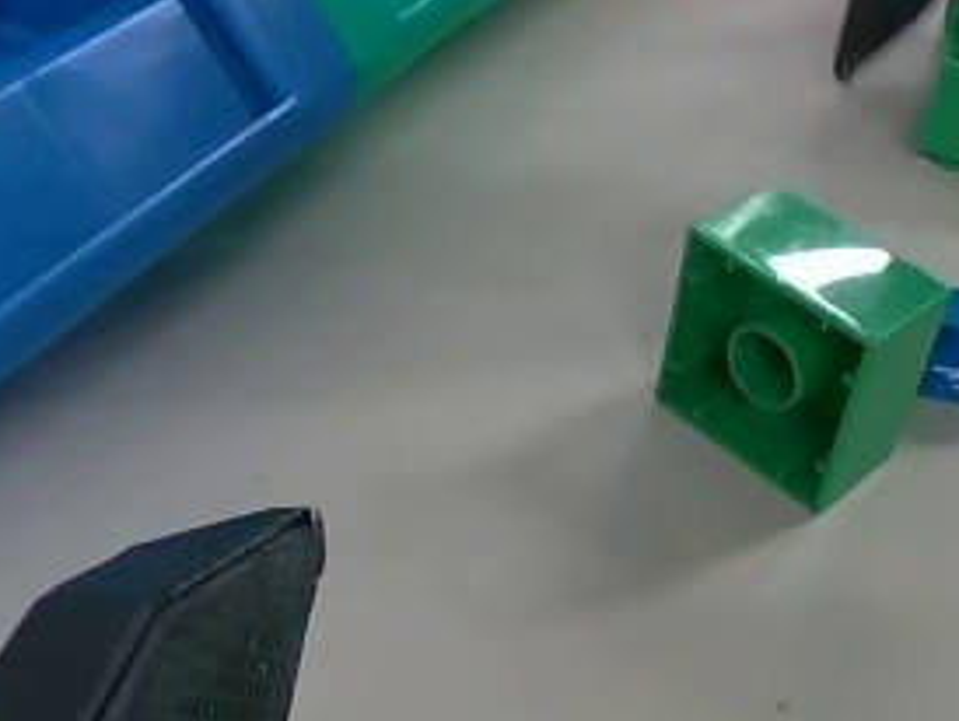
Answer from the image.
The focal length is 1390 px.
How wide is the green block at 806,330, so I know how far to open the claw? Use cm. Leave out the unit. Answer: 3.9
